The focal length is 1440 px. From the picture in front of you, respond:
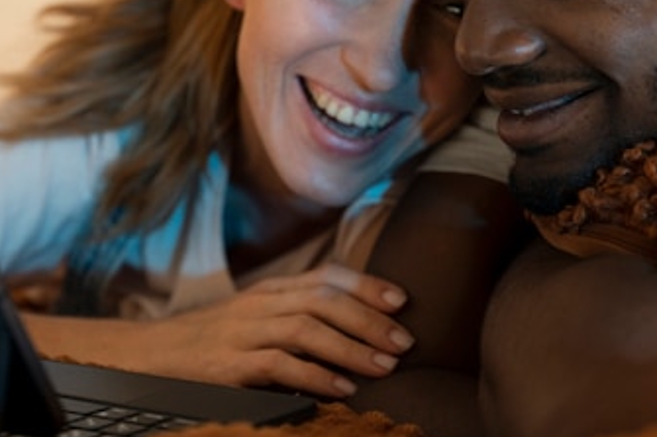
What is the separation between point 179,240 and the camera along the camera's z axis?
1554mm

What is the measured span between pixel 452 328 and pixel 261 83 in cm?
40

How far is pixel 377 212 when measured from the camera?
1422 millimetres

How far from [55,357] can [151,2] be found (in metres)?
0.60

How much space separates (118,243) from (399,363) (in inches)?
20.6

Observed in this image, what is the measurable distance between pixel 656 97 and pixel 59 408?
0.45 meters

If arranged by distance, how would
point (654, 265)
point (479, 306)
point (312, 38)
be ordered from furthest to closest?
point (312, 38) → point (479, 306) → point (654, 265)

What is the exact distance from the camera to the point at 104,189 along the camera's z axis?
1.59 m

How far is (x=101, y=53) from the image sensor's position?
5.41 ft

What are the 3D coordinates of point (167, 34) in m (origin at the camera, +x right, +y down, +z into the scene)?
(-0.19, -0.22, 1.70)

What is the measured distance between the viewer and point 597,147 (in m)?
0.99

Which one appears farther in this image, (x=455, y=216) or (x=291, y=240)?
(x=291, y=240)

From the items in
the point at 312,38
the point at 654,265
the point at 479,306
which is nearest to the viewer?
the point at 654,265

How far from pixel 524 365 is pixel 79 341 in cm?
59

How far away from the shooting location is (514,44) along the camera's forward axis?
0.99m

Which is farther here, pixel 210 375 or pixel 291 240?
pixel 291 240

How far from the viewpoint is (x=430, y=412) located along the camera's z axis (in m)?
1.06

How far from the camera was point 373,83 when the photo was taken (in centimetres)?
136

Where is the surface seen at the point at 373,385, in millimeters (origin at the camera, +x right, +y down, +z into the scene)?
(35, 129, 1124)

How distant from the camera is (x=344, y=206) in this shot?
1507mm

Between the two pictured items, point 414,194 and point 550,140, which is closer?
point 550,140

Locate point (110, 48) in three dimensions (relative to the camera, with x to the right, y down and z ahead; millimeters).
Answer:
(-252, -197, 1659)

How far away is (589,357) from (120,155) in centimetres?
87
